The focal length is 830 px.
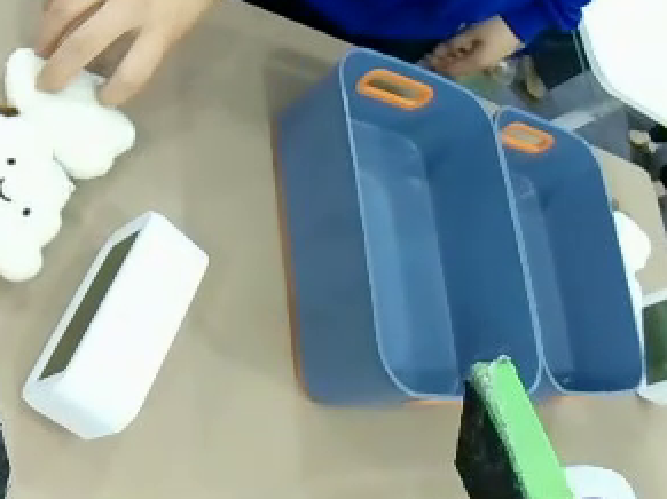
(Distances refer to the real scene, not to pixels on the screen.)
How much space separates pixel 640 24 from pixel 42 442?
1331mm

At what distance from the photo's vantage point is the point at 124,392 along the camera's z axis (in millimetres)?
450

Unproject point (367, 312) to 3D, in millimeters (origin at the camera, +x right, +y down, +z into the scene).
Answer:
(24, 44, 572)

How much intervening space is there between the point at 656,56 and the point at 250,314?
1138 millimetres

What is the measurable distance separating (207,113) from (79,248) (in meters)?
0.172

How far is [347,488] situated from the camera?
2.072 feet

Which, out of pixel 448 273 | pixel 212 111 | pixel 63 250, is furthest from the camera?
pixel 448 273

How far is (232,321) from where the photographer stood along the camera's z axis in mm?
604

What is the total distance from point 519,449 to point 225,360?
0.482 meters

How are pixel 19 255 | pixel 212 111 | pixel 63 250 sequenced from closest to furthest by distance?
pixel 19 255
pixel 63 250
pixel 212 111

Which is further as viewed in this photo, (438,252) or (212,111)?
(438,252)

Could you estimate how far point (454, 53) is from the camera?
3.135ft

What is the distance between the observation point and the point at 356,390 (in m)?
0.588

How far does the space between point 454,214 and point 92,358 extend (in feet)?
1.415

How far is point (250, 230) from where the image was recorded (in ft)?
2.111

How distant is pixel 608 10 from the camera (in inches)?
53.00

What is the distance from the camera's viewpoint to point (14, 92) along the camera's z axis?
50.8 cm

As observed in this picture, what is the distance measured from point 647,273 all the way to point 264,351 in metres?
0.706

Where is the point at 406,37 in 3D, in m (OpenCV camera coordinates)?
(0.087, -0.242, 0.934)

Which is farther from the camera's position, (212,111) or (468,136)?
(468,136)

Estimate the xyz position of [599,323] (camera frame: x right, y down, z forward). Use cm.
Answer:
(28.6, 8.3, 86.4)

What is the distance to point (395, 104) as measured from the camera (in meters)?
0.733
